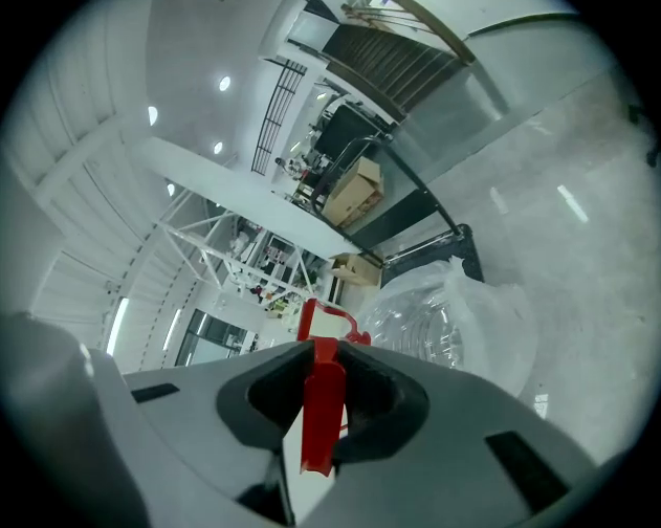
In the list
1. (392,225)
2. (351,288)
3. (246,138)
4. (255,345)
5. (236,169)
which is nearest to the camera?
(392,225)

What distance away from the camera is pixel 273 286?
4.552ft

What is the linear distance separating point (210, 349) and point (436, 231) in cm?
715.2

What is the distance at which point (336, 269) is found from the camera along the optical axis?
132.9 cm

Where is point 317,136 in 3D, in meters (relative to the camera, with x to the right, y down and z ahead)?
(-0.242, -2.620, 2.730)

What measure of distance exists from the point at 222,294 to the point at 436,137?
261.37 inches

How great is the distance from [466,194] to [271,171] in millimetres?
8662

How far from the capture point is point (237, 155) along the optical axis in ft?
21.098

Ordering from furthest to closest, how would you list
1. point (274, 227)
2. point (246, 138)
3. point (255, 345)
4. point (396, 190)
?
point (246, 138) → point (255, 345) → point (274, 227) → point (396, 190)

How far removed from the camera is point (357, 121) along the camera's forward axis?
162.4 cm

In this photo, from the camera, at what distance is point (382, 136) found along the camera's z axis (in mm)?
1765

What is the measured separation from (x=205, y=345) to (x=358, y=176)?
693.9 centimetres

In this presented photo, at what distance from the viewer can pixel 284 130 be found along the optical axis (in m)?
5.305

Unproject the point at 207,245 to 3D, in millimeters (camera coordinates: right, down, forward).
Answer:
(-1084, -166, 1180)

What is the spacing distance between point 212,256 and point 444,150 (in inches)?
87.56

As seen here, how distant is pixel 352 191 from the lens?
4.215ft

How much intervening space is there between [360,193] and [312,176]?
2.643 m

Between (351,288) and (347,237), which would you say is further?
(351,288)

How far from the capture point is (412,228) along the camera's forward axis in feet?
4.028

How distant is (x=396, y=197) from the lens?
1114 millimetres

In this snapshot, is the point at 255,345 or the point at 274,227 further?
the point at 255,345

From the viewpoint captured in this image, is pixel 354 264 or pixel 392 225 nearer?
pixel 392 225

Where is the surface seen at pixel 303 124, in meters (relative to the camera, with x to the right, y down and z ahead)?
(-1.149, -6.144, 5.543)
